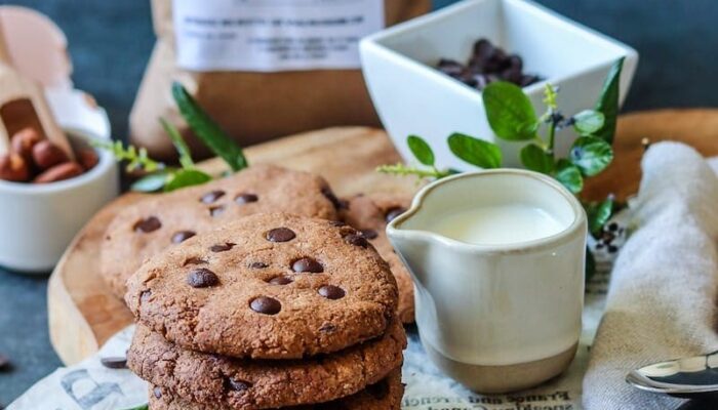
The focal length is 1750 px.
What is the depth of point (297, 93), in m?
0.79
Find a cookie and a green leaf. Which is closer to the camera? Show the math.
Cookie: pixel (267, 289), depth ~ 55.2 cm
Green leaf: pixel (208, 129), depth ~ 72.8 cm
Compare the depths: 55.2 < 72.8
Closer to the camera: cookie
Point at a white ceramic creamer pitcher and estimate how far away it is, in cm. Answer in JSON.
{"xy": [495, 280], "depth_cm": 57.1}
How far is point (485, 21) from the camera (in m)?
0.75
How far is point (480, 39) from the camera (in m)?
0.75
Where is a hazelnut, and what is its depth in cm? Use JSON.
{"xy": [60, 172], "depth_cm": 72.8}
